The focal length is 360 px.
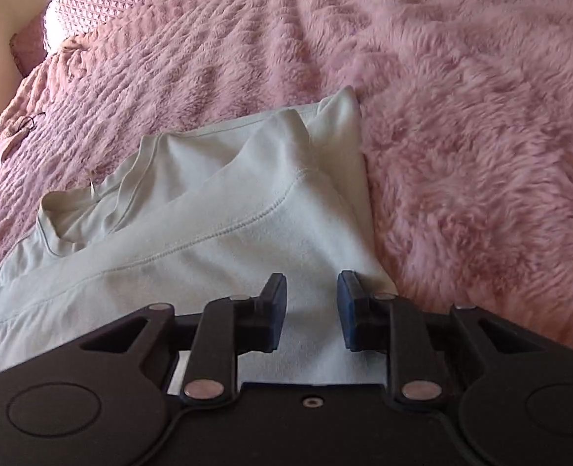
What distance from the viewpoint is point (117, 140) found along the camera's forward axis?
415mm

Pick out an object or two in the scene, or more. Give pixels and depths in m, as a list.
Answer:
- shirt (223,245): 0.189 m

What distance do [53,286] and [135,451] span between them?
27.9 cm

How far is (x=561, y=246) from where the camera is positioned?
10.0 centimetres

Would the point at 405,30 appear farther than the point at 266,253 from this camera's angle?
Yes

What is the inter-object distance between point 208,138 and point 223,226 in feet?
0.385

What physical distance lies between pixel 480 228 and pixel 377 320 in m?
0.061

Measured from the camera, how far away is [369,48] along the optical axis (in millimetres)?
268

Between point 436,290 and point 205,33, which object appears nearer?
point 436,290

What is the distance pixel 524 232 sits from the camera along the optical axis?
111 millimetres

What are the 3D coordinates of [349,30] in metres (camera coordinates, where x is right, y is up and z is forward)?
(0.059, 0.196, 0.314)

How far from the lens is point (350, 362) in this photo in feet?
0.362

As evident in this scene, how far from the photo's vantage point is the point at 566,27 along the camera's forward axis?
6.16 inches

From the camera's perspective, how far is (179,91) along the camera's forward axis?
1.381ft

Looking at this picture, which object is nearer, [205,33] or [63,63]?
[205,33]

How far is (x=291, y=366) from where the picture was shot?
12.7cm

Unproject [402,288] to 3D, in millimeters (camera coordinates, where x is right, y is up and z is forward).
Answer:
(41, -20, 125)

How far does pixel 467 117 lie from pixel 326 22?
0.255 metres
